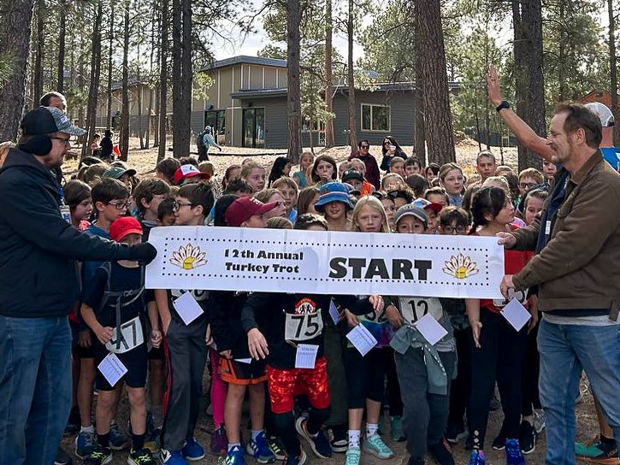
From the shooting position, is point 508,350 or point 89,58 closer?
point 508,350

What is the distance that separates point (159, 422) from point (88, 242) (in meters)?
2.00

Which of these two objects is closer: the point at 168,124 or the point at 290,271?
the point at 290,271

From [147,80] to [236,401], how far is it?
1157 inches

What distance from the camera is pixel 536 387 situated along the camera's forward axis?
4.70 meters

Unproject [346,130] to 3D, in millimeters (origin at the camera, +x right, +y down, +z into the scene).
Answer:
(2024, -5632, 33617)

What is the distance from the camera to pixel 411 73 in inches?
781

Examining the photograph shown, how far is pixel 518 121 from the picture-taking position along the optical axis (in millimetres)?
4133

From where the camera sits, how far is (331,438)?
4437 millimetres

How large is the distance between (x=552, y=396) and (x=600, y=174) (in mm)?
1309

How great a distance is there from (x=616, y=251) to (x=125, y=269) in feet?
9.81

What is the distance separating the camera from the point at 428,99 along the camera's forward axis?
1032 cm

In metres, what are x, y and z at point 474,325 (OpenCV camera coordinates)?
(1.08, 0.61, 4.05)

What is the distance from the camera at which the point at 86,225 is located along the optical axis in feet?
14.8

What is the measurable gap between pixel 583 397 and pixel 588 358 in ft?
7.50

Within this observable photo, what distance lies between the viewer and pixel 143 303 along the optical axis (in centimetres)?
423

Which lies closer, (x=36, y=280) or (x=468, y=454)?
(x=36, y=280)

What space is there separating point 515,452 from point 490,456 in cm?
23

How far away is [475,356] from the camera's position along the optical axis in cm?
416

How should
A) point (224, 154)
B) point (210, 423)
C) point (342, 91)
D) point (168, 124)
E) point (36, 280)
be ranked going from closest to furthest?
point (36, 280) → point (210, 423) → point (224, 154) → point (342, 91) → point (168, 124)

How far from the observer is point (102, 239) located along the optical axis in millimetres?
3459

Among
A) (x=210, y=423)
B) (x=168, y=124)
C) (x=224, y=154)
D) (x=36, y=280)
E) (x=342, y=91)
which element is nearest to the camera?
(x=36, y=280)

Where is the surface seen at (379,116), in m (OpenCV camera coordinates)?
(4.05, -6.78, 35.69)
